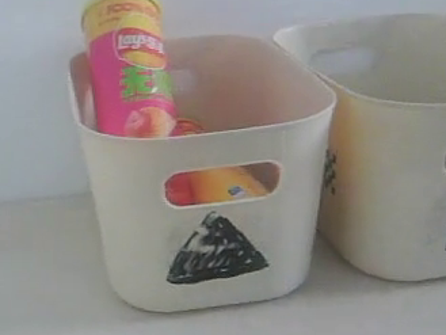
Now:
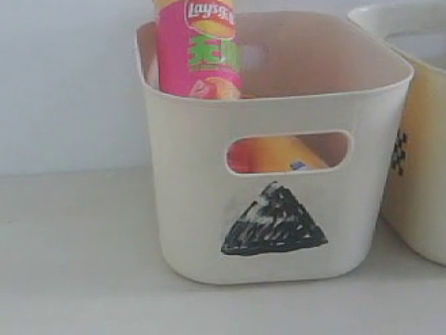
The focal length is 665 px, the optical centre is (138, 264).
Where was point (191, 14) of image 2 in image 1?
[121, 45]
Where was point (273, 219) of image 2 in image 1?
[214, 247]
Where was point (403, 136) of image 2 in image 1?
[332, 156]
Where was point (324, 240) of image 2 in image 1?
[265, 264]
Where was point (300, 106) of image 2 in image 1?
[231, 140]
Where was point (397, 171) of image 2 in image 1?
[330, 190]
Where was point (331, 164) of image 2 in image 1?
[265, 191]
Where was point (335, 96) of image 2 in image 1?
[264, 129]
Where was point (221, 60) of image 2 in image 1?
[154, 90]
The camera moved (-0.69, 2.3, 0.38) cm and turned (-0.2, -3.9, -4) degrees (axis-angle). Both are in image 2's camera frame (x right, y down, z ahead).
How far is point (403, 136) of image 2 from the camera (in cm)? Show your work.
In image 1: (332, 156)
Lens distortion: small
Corrected for the turn = (332, 156) rotated by (0.2, 3.9, 4) degrees = (390, 167)
Disparity in y = 167 − 136 = 31 px
Pixels from centre = 167 − 264 = -97 px
Depth = (focal length × move down − pixels from centre × move ahead) / disparity = (665 × 2.3 − (-97) × 0.38) / 31 = (1529.5 − (-36.86)) / 31 = 1566.36 / 31 = 50.5 cm
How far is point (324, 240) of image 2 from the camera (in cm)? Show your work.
In image 1: (265, 264)
Lens distortion: small
Corrected for the turn = (265, 264) rotated by (0.2, 3.9, 4) degrees = (312, 272)
Disparity in y = 272 − 240 = 32 px
Pixels from centre = 272 − 264 = 8 px
Depth = (focal length × move down − pixels from centre × move ahead) / disparity = (665 × 2.3 − 8 × 0.38) / 32 = (1529.5 − 3.04) / 32 = 1526.46 / 32 = 47.7 cm
